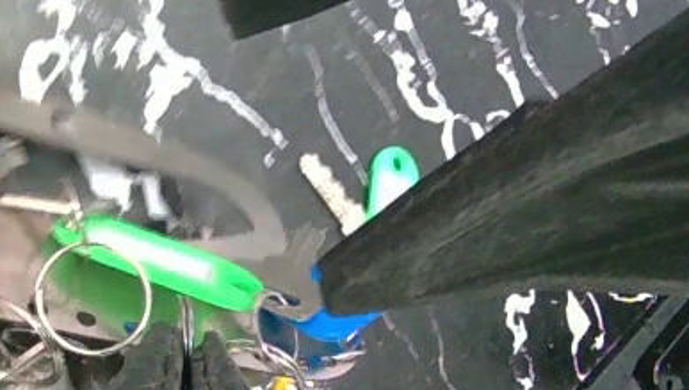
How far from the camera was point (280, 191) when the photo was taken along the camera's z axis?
0.256 metres

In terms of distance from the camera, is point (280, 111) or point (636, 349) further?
point (636, 349)

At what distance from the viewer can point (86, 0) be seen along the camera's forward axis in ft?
0.708

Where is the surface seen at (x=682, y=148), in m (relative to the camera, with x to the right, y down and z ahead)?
(0.035, -0.005, 0.091)

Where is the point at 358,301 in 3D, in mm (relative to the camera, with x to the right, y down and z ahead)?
(2, 14, 102)

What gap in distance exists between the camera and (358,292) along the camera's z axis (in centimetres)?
10.0

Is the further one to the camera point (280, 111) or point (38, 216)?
point (280, 111)

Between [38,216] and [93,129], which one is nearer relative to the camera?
[38,216]

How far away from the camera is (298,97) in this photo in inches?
10.51

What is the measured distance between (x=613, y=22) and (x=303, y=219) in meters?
0.225

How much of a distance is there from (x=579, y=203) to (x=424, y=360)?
20.7 cm

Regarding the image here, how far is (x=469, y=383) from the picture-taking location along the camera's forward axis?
309 millimetres

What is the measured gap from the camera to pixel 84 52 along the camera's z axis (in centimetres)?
21.4

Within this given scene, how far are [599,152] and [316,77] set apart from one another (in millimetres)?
197

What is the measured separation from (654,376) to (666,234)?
310 mm

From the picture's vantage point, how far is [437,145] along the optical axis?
0.312m

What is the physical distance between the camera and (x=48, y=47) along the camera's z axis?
0.206 m
